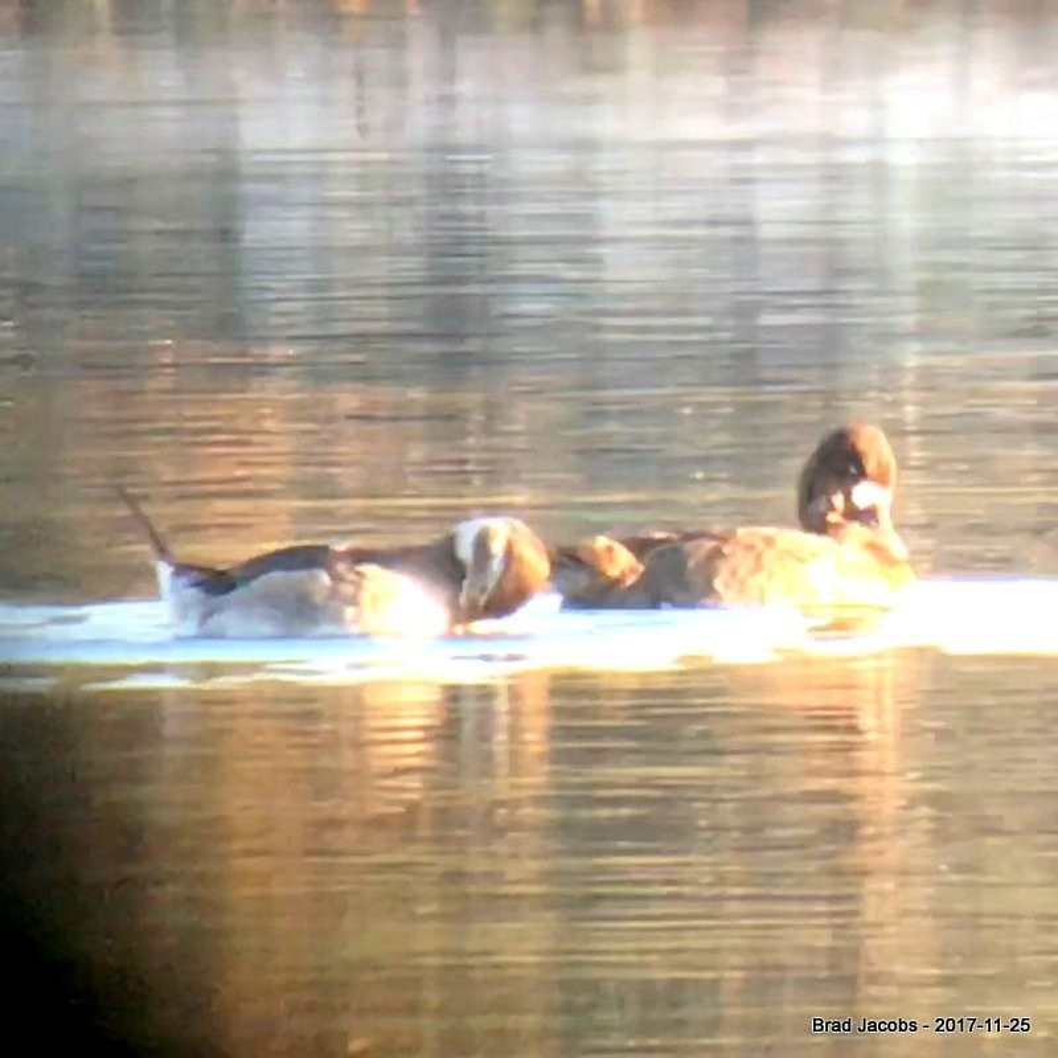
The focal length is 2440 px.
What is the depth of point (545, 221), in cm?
231.1
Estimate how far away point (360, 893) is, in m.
2.357
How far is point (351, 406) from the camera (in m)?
2.322
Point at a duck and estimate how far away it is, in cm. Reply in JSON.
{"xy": [356, 582], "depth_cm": 231.4}
